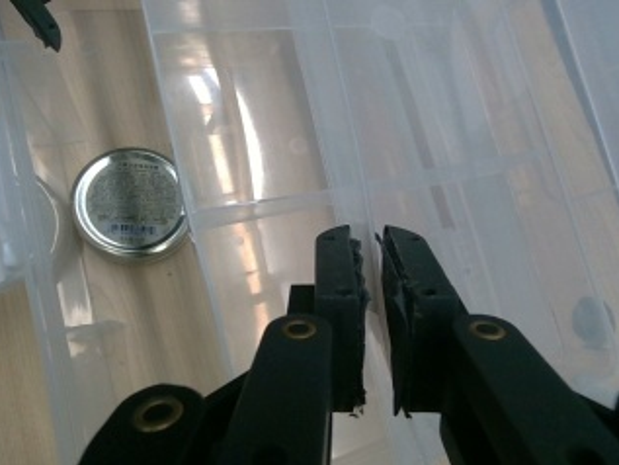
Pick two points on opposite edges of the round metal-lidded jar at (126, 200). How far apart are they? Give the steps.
Physical size ≈ 6.5 cm
Endpoints: (116, 151), (138, 259)
Size in the image = sqrt((138 - 116)^2 + (259 - 151)^2) = 110 px
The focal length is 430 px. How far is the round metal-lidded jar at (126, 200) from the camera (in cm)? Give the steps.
Distance from the camera = focal length * physical size / size in the image = 430 * 6.5 / 110 = 25.4 cm
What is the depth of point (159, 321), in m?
0.263
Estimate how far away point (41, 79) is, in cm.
26.9
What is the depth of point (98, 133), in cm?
27.3
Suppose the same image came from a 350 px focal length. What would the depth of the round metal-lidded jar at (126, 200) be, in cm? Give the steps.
Distance from the camera = focal length * physical size / size in the image = 350 * 6.5 / 110 = 20.7 cm
